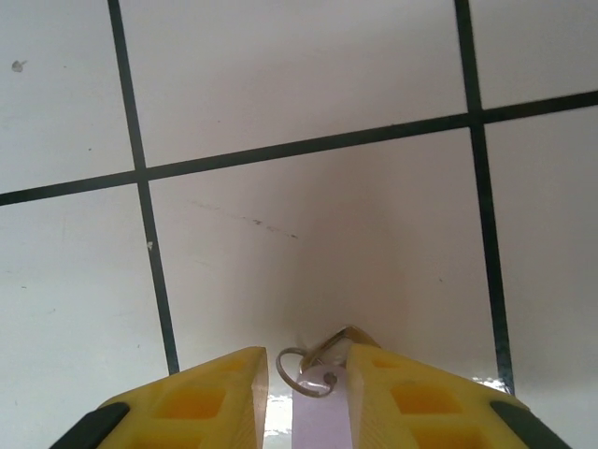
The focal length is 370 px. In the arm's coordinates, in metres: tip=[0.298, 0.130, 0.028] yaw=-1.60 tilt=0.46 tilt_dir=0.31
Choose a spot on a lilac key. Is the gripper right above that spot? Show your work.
Lilac key: pixel (320, 422)
Where the gripper would land: (316, 340)
Gap right in the picture ≈ 0.001 m
Gap up in the picture ≈ -0.026 m
Picture right, in the arm's axes = (cos(yaw), sin(yaw)) = (cos(-1.60), sin(-1.60)) = (-0.029, -1.000)
Picture up, in the arm's axes = (-sin(yaw), cos(yaw)) = (1.000, -0.029)
Move = gap right × picture right + gap up × picture up = 0.001 × (-0.029, -1.000) + (-0.026) × (1.000, -0.029) = (-0.026, 0.000) m
Goal = tip + move = (0.298, 0.130) + (-0.026, 0.000) = (0.272, 0.130) m
Length of the move = √((-0.026)² + 0.000²) = 0.026 m
Lined up (within 0.02 m)? 0.026 ≥ 0.02, so no
